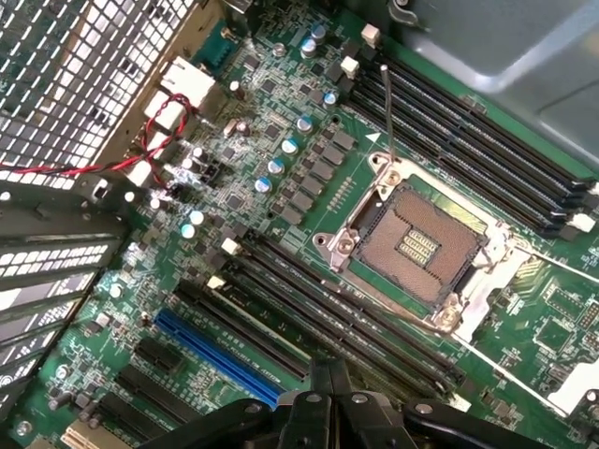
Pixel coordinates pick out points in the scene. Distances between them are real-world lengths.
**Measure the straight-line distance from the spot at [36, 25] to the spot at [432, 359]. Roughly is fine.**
Around 23 centimetres

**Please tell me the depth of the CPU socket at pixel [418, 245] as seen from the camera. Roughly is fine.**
Around 21 centimetres

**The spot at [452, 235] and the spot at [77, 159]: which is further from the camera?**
The spot at [452, 235]

